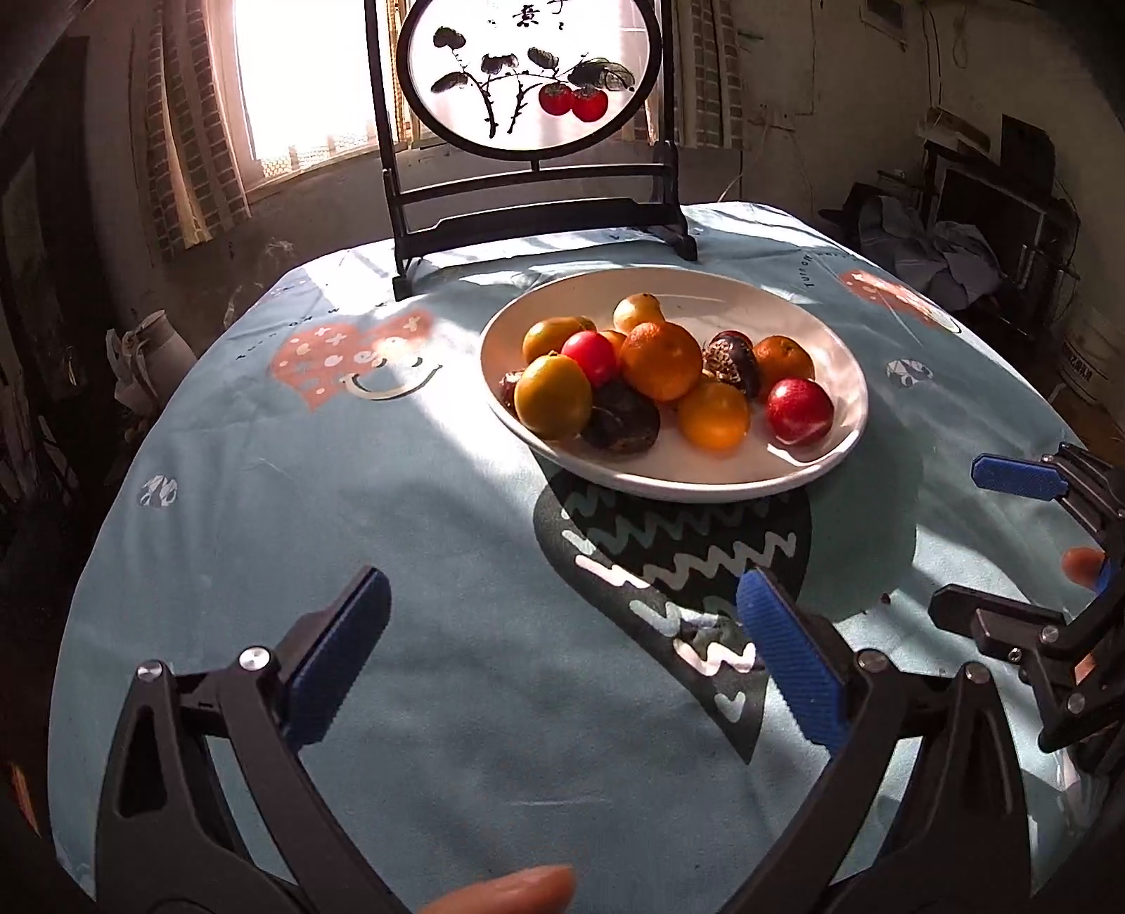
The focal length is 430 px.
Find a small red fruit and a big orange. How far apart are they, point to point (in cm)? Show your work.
Small red fruit: at (590, 355), depth ≈ 22.8 cm
Big orange: at (660, 360), depth ≈ 21.5 cm
Difference across the image ≈ 3.6 cm
Depth difference = 22.8 − 21.5 = 1.3 cm
Distance = √(difference across the image² + depth difference²) = √(3.6² + 1.3²) = 3.8 cm
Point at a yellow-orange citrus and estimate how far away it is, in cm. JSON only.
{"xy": [552, 396], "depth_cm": 19.5}
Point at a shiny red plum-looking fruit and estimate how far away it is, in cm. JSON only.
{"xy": [799, 410], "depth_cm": 20.4}
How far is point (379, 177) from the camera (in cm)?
86.8
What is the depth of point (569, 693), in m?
0.148
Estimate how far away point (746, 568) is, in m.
0.184
